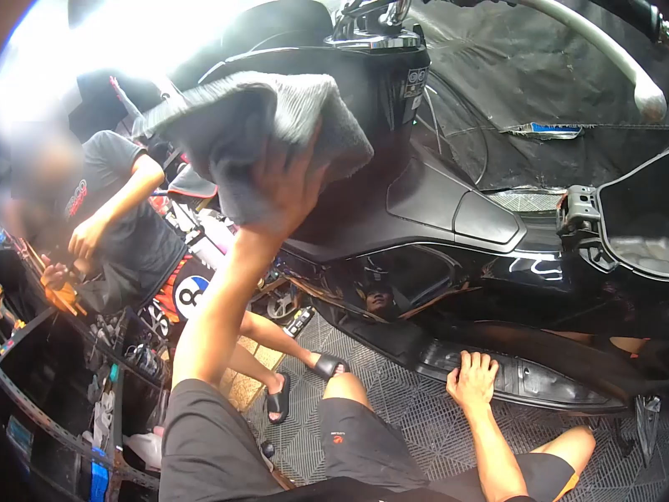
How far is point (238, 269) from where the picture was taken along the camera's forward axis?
30.3cm

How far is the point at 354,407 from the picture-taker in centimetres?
57.7

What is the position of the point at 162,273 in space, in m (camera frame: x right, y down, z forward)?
(-0.562, 0.072, 0.695)

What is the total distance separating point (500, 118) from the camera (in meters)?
0.976

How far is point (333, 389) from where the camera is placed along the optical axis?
65.4cm

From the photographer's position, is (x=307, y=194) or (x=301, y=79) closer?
(x=301, y=79)

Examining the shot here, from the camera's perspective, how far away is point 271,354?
1.519 m

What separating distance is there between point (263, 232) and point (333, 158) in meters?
0.118

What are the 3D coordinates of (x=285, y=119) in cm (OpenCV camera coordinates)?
(-3.8, -9.7, 17.0)

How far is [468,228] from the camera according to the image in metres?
0.414

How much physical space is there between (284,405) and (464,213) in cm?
116.5

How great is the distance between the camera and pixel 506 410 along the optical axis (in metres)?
0.564

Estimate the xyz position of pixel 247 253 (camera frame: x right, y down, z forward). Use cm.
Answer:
(-10.6, 0.4, 30.1)

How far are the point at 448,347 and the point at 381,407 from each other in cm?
47.8

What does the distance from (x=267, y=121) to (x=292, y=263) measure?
526 mm

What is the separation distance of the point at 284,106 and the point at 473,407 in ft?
1.987

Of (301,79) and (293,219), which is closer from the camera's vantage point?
(301,79)

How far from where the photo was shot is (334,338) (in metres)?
1.292

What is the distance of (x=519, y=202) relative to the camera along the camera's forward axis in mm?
1148

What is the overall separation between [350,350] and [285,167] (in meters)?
1.108
